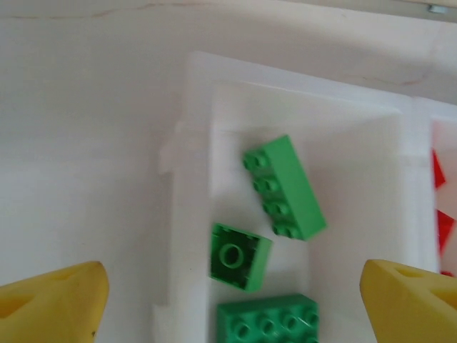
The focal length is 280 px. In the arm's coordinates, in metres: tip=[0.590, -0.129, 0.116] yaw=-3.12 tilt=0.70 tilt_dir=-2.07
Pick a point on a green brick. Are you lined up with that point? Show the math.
Green brick: at (278, 319)
Going straight down, the gripper lands at: (179, 246)
Offset right in the image: about 0.058 m
Offset up in the image: about -0.045 m
Image right, in the arm's axes = (cos(yaw), sin(yaw)) = (cos(-3.12), sin(-3.12)) = (-1.000, -0.022)
Image up, in the arm's axes = (-sin(yaw), cos(yaw)) = (0.022, -1.000)
Move = offset right * image right + offset up * image up = 0.058 * (-1.000, -0.022) + (-0.045) * (0.022, -1.000) = (-0.059, 0.044) m
Goal = tip + move = (0.590, -0.129) + (-0.059, 0.044) = (0.531, -0.085) m
Length of the move = sqrt((-0.059)^2 + 0.044^2) = 0.074 m
Lined up (within 0.02 m)? 0.074 >= 0.02, so no
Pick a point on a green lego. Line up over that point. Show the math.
Green lego: at (281, 182)
Going straight down, the gripper lands at: (179, 246)
Offset right in the image: about 0.054 m
Offset up in the image: about 0.038 m
Image right, in the arm's axes = (cos(yaw), sin(yaw)) = (cos(-3.12), sin(-3.12)) = (-1.000, -0.022)
Image up, in the arm's axes = (-sin(yaw), cos(yaw)) = (0.022, -1.000)
Move = offset right * image right + offset up * image up = 0.054 * (-1.000, -0.022) + 0.038 * (0.022, -1.000) = (-0.053, -0.039) m
Goal = tip + move = (0.590, -0.129) + (-0.053, -0.039) = (0.537, -0.168) m
Length of the move = sqrt((-0.053)^2 + (-0.039)^2) = 0.066 m
Lined up before the move (within 0.02 m)? 0.066 >= 0.02, so no
